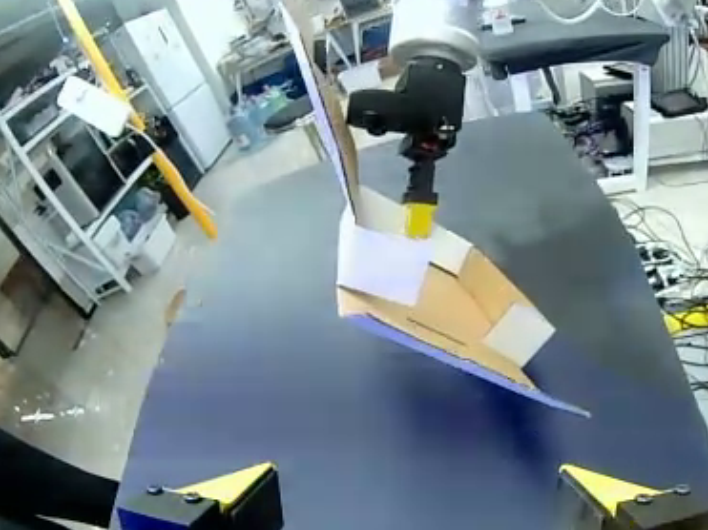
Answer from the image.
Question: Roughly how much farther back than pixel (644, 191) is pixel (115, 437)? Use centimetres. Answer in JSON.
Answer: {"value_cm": 31}

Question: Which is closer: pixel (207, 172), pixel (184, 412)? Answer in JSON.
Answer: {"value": "pixel (184, 412)"}

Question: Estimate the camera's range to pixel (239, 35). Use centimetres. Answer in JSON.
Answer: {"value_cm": 427}

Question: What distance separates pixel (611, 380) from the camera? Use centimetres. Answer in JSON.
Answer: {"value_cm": 28}

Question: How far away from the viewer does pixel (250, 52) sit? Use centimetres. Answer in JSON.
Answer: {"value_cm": 405}

